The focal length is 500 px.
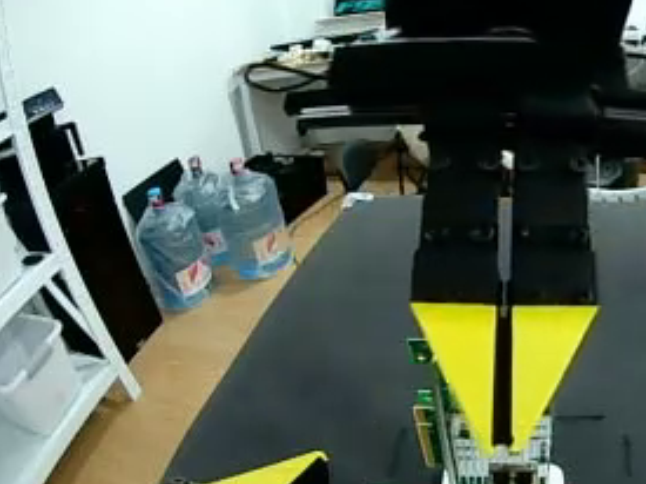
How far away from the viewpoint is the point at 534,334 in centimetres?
10.7

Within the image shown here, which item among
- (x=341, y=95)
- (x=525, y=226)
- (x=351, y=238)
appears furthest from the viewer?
(x=351, y=238)

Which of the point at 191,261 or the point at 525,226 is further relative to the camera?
the point at 191,261

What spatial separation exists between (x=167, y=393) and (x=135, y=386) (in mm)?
140

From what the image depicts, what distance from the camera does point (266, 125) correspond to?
10.344 ft

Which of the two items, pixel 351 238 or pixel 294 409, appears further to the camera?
pixel 351 238

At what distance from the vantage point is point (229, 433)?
38.5 centimetres

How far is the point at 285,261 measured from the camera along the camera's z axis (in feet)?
7.094

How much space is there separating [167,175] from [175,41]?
0.674 meters

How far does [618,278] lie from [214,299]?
181.3cm

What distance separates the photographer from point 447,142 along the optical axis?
0.141 m

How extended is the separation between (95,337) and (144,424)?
320mm

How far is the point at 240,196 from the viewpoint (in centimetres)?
201.1

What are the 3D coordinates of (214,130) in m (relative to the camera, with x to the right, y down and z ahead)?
(-0.642, -0.616, 2.728)

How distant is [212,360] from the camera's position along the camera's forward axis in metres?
1.725

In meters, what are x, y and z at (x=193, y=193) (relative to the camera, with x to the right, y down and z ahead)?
(-0.586, -0.212, 2.148)

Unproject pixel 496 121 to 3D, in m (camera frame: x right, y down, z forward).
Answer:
(0.048, -0.035, 0.132)

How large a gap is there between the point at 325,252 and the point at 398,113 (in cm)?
46.8

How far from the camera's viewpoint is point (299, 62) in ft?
8.577

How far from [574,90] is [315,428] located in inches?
12.62

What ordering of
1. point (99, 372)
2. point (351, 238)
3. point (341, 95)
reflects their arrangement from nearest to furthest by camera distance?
point (341, 95), point (351, 238), point (99, 372)

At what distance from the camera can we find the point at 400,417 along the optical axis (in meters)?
0.359

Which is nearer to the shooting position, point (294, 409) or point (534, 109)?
point (534, 109)
